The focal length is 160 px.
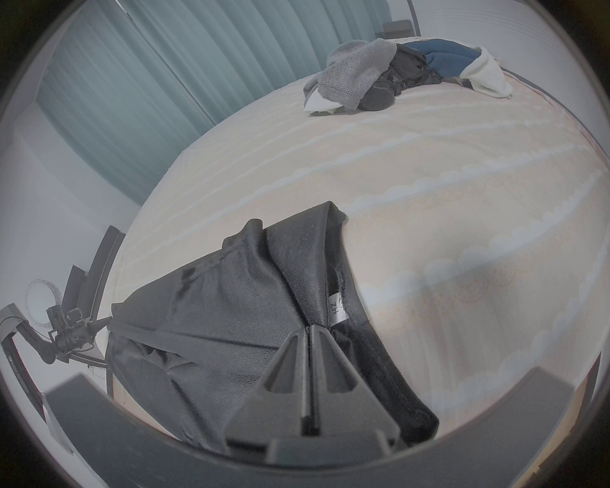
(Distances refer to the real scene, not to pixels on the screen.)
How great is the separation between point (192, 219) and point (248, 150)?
18.5 centimetres

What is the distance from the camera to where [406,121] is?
17.6 centimetres

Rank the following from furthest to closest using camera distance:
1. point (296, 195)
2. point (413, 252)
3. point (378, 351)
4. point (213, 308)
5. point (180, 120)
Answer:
point (180, 120)
point (296, 195)
point (213, 308)
point (413, 252)
point (378, 351)

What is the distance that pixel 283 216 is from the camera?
0.559 feet

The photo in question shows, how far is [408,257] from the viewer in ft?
0.341

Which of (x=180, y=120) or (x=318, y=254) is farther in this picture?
(x=180, y=120)

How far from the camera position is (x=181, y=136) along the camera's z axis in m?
1.205

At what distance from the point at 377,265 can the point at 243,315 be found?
105 mm

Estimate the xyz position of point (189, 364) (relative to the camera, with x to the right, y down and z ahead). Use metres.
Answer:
(-0.108, 0.113, 0.114)

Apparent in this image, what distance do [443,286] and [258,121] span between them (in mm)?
592

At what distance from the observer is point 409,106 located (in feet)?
0.637

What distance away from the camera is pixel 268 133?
0.323m

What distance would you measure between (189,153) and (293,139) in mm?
919

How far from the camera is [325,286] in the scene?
0.327ft

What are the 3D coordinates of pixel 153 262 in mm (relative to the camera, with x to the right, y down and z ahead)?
(-312, 38, 267)

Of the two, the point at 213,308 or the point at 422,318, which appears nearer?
the point at 422,318

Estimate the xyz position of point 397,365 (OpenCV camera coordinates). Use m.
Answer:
(0.055, 0.071, 0.076)

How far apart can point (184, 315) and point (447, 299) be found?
0.227 metres

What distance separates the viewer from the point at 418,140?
0.496 feet

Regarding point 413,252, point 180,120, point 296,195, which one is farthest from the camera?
point 180,120

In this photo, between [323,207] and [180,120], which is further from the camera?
[180,120]

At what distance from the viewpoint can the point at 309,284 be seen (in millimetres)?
102

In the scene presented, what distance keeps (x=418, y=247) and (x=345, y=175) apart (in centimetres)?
10.4
